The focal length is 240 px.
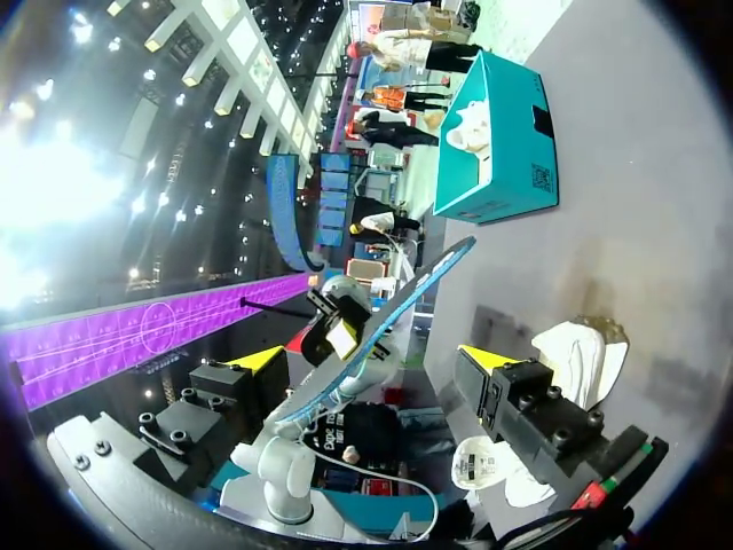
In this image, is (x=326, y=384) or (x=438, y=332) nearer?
(x=326, y=384)

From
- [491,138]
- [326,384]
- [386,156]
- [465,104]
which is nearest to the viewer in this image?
[326,384]

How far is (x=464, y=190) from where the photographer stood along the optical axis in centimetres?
66.4

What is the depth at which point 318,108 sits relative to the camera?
24.379 ft

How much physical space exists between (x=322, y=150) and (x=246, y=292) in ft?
17.728

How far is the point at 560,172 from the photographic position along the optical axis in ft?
0.970

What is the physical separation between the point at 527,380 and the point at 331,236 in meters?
7.758

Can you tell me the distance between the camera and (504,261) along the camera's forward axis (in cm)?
49.2

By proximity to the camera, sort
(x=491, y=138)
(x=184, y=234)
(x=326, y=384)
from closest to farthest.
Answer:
(x=326, y=384) < (x=491, y=138) < (x=184, y=234)

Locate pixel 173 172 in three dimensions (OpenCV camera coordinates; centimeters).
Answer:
(-442.2, -203.1, 377.8)

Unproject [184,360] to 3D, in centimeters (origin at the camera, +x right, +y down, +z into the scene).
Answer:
(-511.0, 265.0, 478.5)

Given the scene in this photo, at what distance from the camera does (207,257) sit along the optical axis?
5.442 metres

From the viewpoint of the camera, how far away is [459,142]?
1.905 ft

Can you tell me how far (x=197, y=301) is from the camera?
5.463 m

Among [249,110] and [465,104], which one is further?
[249,110]

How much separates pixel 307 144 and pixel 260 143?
1.919 metres

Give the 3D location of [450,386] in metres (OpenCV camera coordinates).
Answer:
(0.251, 0.392, 0.673)

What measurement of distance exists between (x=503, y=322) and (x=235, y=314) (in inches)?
324.68

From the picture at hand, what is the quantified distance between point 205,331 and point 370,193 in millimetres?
6897

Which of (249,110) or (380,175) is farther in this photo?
(380,175)

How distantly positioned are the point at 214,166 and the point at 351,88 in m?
5.509

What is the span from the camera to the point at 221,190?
539.5cm

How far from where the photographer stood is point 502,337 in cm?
45.2
